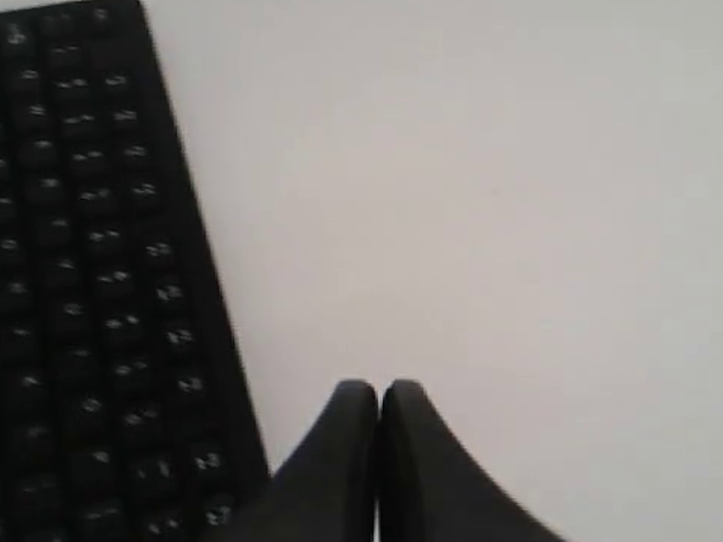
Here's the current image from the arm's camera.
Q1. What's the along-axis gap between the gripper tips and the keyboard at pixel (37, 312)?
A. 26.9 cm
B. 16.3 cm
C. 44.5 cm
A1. B. 16.3 cm

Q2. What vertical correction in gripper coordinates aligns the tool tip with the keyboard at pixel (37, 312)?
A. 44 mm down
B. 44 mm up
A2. A. 44 mm down

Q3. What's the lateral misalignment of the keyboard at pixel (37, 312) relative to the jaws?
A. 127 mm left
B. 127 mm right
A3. A. 127 mm left

